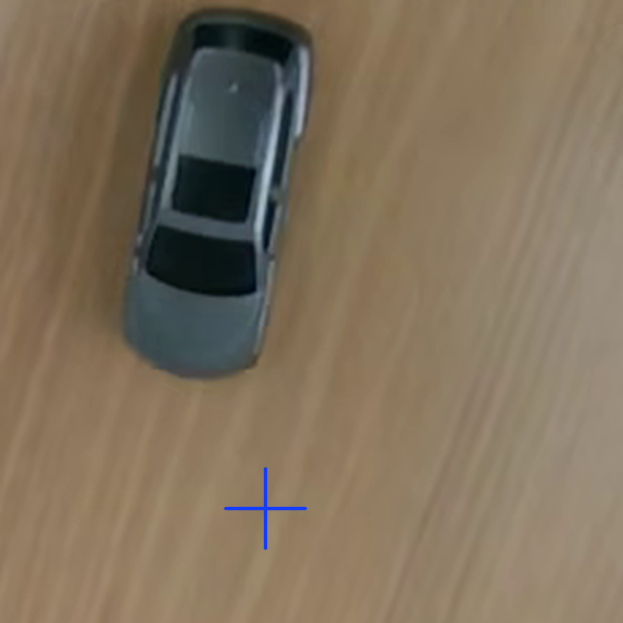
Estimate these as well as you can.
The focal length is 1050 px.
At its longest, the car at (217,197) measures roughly 6.6 centimetres.
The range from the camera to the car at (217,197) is 18.1 centimetres.
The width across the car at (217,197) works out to 2.4 centimetres.
